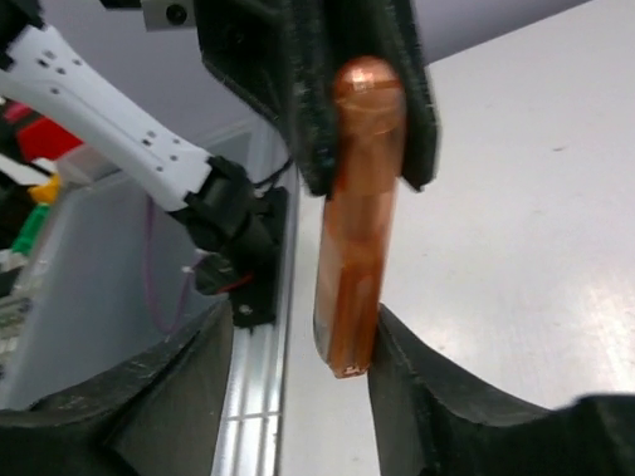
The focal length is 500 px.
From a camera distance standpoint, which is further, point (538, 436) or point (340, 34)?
point (340, 34)

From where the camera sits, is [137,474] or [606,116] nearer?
[137,474]

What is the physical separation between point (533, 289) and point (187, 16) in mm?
389

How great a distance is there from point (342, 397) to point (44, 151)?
29.25 inches

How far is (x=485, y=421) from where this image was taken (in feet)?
0.203

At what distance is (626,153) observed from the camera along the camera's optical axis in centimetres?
47.2

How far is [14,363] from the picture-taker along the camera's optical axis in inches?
29.71

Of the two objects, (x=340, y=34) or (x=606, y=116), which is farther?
(x=606, y=116)

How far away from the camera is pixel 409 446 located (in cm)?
7.9

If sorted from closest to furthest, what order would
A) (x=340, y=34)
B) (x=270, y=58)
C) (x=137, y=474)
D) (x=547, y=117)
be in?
(x=137, y=474), (x=340, y=34), (x=270, y=58), (x=547, y=117)

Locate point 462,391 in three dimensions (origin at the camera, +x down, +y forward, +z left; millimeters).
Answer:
(25, 80, -24)

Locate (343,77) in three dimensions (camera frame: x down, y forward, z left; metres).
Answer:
(-0.030, 0.092, -0.005)

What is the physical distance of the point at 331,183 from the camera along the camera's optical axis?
0.097 m

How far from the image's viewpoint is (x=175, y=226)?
0.752 meters

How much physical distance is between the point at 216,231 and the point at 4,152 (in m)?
1.583

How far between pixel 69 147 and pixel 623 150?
0.858m

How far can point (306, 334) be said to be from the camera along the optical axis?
53.1 cm

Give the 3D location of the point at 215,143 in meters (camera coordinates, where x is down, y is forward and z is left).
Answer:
(-0.158, 0.833, 0.171)

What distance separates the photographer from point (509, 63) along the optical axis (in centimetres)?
61.4

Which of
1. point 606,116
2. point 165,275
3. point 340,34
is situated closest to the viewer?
point 340,34

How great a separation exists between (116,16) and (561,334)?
2.250ft

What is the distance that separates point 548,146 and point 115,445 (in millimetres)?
542

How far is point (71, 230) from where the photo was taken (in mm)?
902
